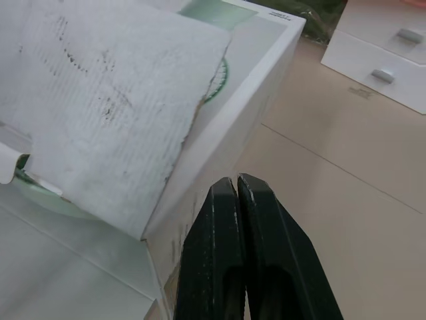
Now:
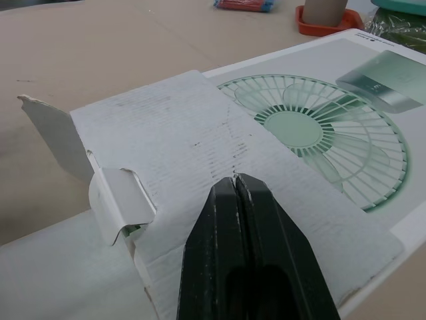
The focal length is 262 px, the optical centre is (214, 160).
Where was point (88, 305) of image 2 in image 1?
out of view
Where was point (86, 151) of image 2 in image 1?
out of view
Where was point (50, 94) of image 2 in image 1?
out of view
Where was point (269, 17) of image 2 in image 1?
out of view
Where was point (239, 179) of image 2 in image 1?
on the gripper
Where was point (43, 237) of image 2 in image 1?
out of view
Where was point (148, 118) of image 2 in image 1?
out of view
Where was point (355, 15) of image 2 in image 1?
out of view
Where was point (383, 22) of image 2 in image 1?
out of view
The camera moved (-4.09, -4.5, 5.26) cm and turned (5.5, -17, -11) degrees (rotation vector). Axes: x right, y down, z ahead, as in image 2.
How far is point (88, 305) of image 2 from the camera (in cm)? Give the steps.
Match in image 1: out of view, so can't triangulate
Estimated depth ~ 14.7 cm
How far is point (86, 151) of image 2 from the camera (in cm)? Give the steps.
Match in image 1: out of view, so can't triangulate
Estimated depth ~ 12.3 cm
